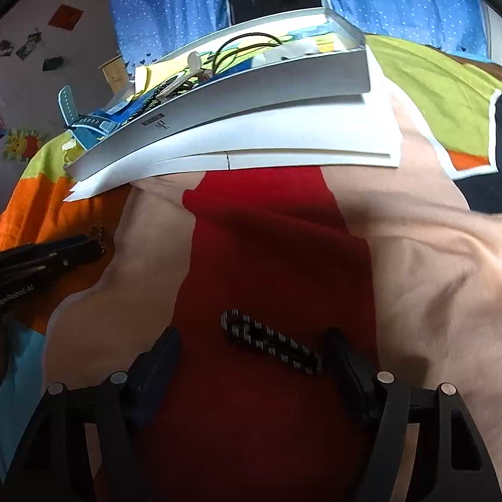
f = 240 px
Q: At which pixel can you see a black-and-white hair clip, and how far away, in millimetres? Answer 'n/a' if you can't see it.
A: <271, 341>, 112 millimeters
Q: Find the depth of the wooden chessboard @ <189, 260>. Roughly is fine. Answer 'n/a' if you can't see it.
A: n/a
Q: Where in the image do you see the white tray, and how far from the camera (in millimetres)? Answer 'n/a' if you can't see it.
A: <240, 96>, 132 millimeters
